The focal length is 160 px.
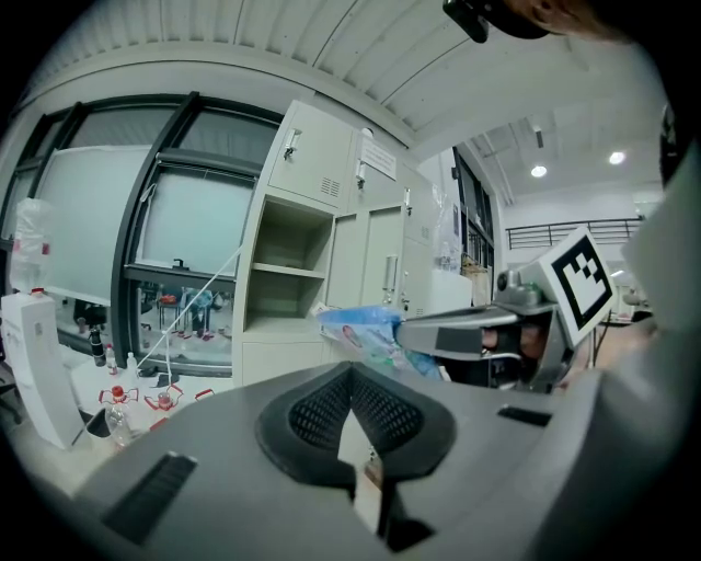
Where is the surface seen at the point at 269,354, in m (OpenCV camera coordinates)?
(-0.250, 0.229, 0.458)

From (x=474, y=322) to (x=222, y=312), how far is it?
5.011ft

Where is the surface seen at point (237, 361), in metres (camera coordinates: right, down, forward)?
(-0.336, 0.238, 0.404)

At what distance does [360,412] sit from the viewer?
91 mm

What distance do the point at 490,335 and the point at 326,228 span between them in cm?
66.3

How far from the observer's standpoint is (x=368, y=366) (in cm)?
9.9

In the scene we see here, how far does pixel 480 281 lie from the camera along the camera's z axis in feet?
7.78

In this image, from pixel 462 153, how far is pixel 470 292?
4.29m

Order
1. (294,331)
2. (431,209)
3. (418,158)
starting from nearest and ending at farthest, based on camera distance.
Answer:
(294,331), (431,209), (418,158)

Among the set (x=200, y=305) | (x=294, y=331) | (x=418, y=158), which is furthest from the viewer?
(x=418, y=158)

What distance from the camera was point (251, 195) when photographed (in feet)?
3.41

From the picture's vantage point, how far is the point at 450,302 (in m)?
0.97

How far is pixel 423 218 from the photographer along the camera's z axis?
0.86m

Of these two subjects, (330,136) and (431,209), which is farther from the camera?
(431,209)

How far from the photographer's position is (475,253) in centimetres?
332.9

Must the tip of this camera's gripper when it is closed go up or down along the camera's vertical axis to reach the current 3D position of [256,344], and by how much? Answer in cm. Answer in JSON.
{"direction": "down", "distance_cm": 13.8}

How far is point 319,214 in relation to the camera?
0.56 metres

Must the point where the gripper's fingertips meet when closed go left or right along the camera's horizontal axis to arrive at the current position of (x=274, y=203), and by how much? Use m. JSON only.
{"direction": "left", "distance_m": 0.260}

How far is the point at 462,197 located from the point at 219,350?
4.43 m

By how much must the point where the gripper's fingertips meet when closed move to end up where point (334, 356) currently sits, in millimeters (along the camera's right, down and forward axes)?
(-68, 226, 465)

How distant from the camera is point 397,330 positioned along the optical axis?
0.15 m

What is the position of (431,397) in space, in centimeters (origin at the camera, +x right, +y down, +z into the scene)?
(3.6, 5.2, 6.0)

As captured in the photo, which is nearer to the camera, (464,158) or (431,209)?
(431,209)

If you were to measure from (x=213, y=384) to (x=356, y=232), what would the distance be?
1310 millimetres

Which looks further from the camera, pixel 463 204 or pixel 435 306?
pixel 463 204

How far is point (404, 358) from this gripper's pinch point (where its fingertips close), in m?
0.07

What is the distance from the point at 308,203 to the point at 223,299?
43.90 inches
